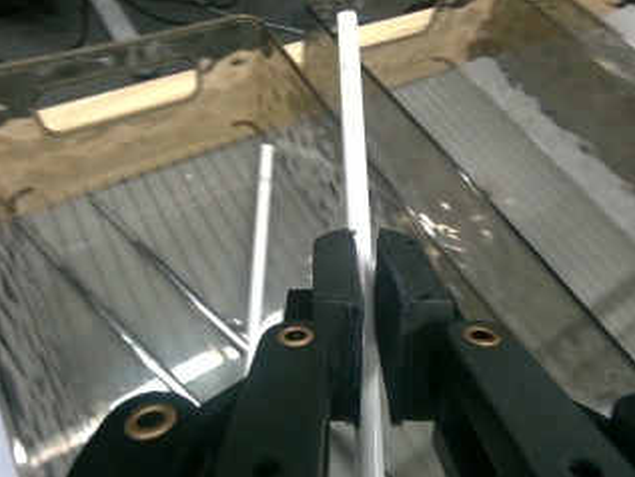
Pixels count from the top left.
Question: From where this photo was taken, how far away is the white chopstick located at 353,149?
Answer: It's roughly 0.116 meters from the lens.

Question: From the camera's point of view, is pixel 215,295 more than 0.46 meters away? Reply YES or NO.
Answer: NO.

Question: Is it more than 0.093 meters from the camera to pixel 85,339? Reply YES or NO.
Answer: YES.

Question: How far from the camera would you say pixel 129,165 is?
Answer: About 0.258 meters from the camera.

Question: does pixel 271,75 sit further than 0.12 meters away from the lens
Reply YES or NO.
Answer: YES.

